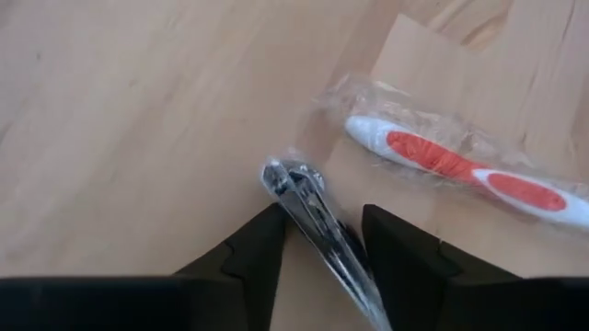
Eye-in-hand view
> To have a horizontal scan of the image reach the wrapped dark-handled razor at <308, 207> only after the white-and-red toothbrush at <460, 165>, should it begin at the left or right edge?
Right
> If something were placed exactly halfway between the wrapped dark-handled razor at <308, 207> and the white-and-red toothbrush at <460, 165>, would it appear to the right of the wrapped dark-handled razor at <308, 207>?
Yes
